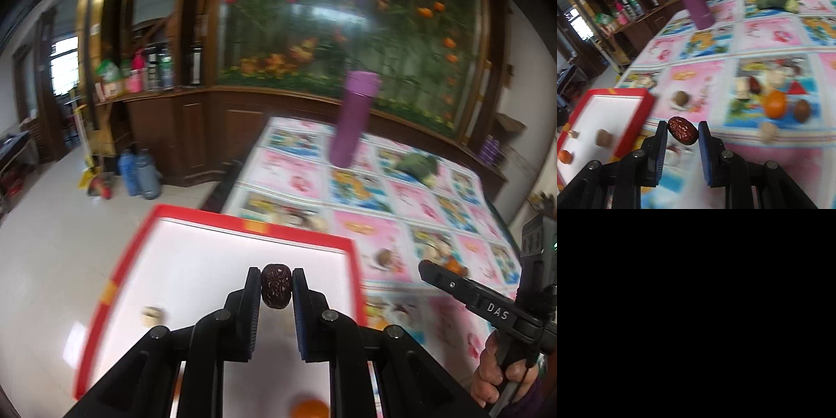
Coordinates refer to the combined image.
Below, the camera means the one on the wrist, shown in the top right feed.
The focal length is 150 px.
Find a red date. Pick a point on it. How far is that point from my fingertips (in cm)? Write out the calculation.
Where the fingertips would meet: pixel (682, 130), depth ≈ 12.9 cm
Red date: pixel (683, 130), depth ≈ 11.9 cm
Forward = object depth − fingertip depth = 11.9 − 12.9 = -1.0 cm
Right of the fingertips ≈ 0.0 cm
Down from the fingertips ≈ -0.2 cm
Total distance = √(forward² + right² + down²) = √((-1.0)² + 0.0² + (-0.2)²) = 1.0 cm
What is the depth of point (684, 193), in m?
0.134
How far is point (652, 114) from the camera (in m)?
0.252
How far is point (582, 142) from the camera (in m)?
0.273
